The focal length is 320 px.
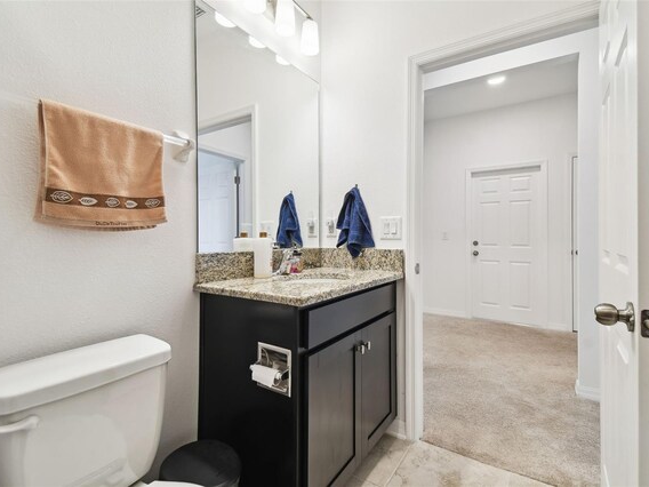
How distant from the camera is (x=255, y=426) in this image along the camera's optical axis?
1.17 m

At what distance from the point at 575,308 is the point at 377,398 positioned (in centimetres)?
319

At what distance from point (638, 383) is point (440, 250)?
152 inches

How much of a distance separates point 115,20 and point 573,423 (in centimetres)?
288

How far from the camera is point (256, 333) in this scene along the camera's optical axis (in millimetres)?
1178

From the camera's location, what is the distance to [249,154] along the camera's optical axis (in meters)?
1.72

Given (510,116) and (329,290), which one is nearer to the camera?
(329,290)

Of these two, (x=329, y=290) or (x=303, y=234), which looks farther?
(x=303, y=234)

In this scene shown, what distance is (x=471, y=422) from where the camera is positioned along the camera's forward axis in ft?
6.04

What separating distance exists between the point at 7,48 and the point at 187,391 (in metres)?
1.24

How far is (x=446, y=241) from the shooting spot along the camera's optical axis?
4368mm

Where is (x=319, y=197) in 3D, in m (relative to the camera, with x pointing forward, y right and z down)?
(2.08, -0.03, -0.30)

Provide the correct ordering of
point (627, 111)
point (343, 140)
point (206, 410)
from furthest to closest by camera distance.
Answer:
1. point (343, 140)
2. point (206, 410)
3. point (627, 111)

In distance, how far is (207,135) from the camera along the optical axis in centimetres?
142

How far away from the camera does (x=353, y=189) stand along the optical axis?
1.88 metres

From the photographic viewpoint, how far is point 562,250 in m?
3.58

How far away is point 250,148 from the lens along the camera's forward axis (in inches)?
67.8

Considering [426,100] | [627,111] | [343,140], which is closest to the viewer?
[627,111]

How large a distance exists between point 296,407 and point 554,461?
4.53ft

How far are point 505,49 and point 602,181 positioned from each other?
0.85 metres

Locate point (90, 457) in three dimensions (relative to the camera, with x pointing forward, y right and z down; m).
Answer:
(0.85, -0.60, 0.55)

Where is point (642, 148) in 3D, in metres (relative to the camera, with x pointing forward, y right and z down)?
(0.66, 0.68, -0.20)

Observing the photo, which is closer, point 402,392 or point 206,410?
point 206,410
